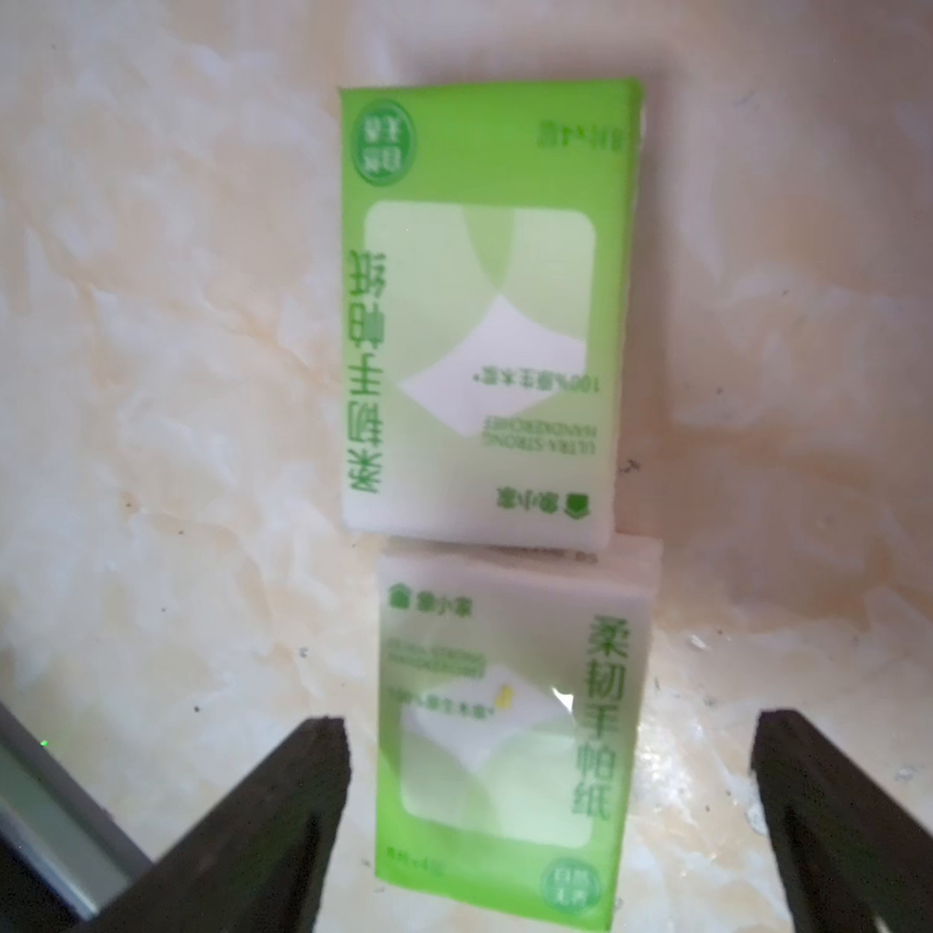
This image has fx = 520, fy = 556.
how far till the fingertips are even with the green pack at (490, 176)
Around 3 cm

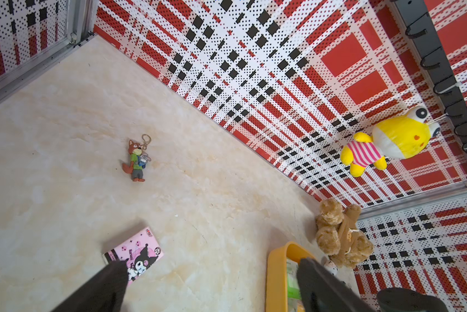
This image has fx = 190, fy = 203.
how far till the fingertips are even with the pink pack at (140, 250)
Around 14 cm

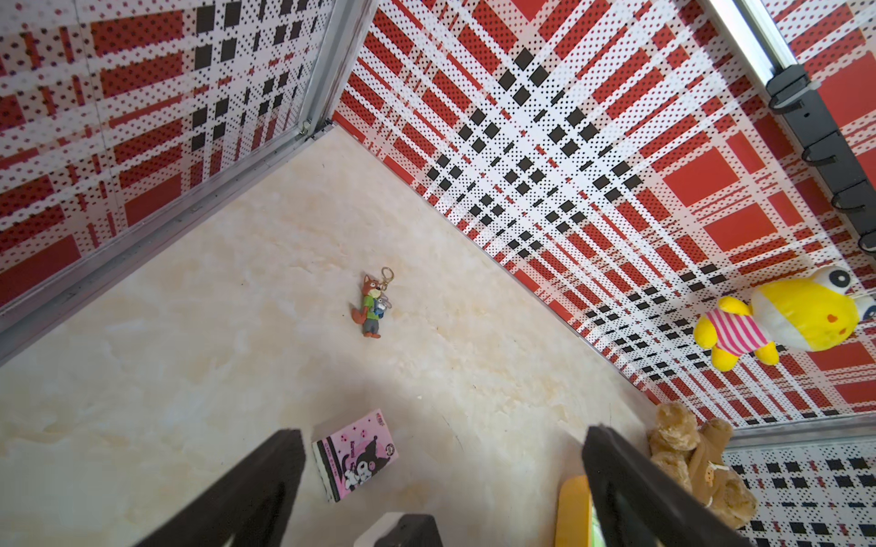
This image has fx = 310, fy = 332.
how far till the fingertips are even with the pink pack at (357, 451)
Around 14 cm

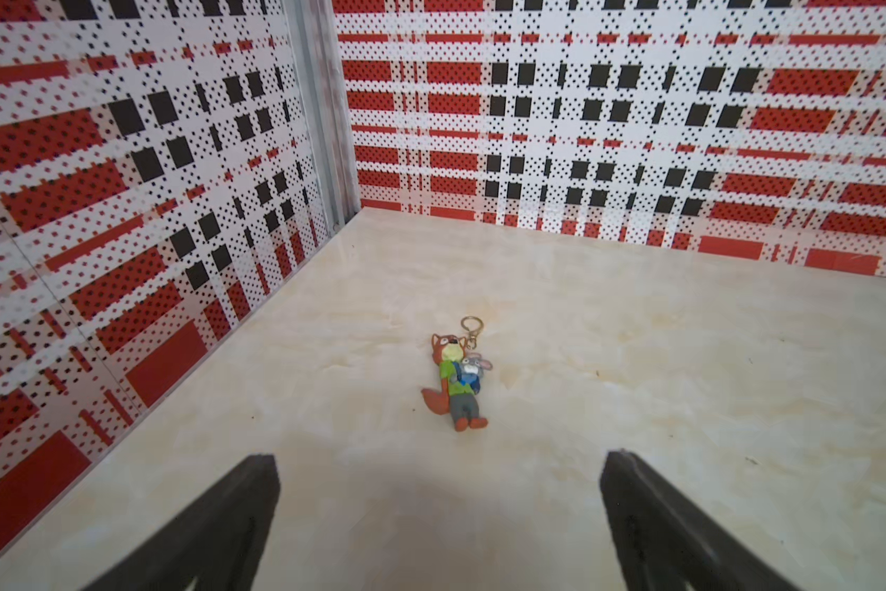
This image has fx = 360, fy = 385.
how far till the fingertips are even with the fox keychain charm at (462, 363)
Around 15 cm

